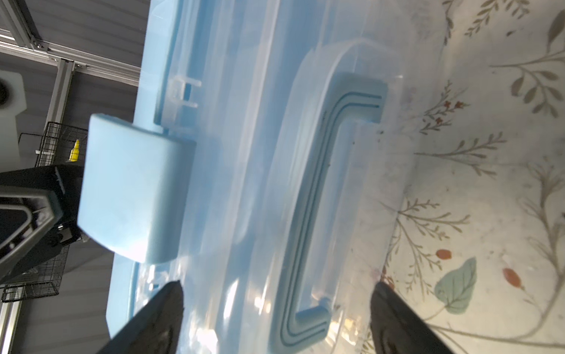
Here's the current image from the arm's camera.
**Question:** Depth of the surface at <52, 254> from the viewer (cm)?
**Answer:** 19.7 cm

**Question:** Report the depth value at the surface at <154, 183>. Report lengths in cm.
**Answer:** 9.2 cm

**Question:** Give the depth of the surface at <487, 118> relative to the camera. Report lengths in cm.
**Answer:** 13.9 cm

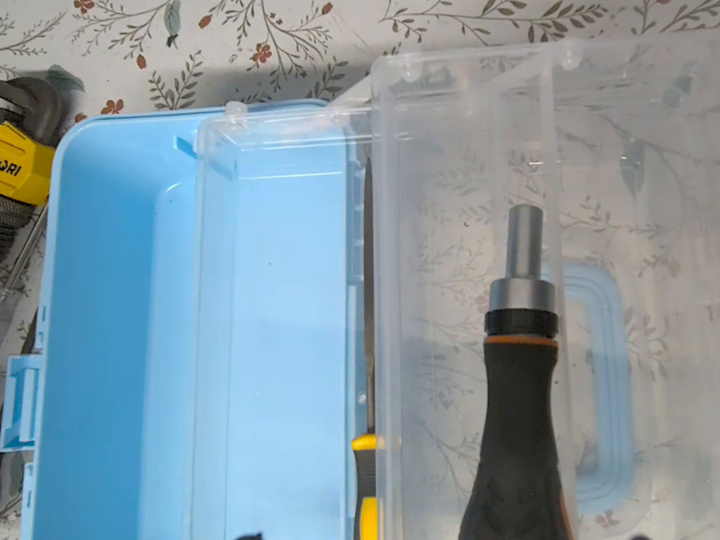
**Question:** Depth of the surface at <103, 394> from the viewer (cm)?
**Answer:** 29.2 cm

**Question:** Report the depth value at the surface at <158, 155>. Report lengths in cm.
**Answer:** 30.3 cm

**Question:** Give the depth of the surface at <331, 368> relative to the camera. Report lengths in cm.
**Answer:** 29.8 cm

